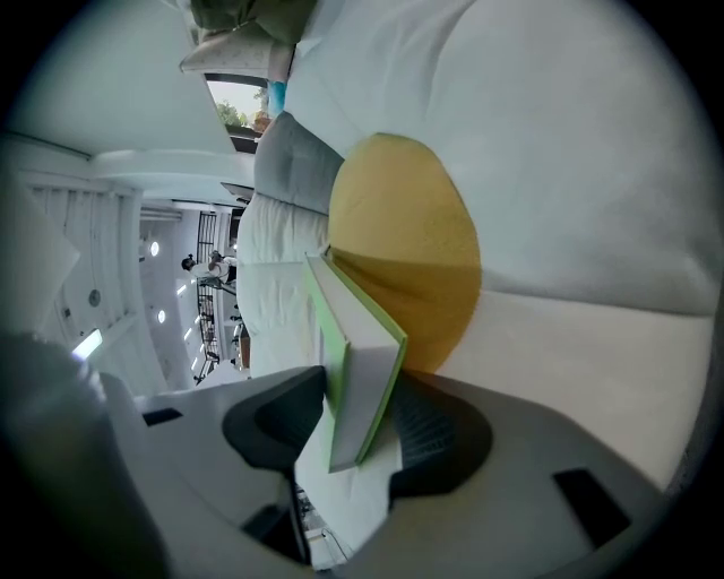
Is the book at (355, 373) nearer to the camera than pixel (287, 260), or the other way round? -> book at (355, 373)
pixel (268, 137) or pixel (500, 183) nearer to camera -> pixel (500, 183)
Depth estimate for pixel (316, 224), please. (in centimeters) Roughly is fine. Digits only. -> 42
How far away does pixel (353, 389) sit from the point where this was shot (centimeters)? Roughly is fine. Digits only. -> 8
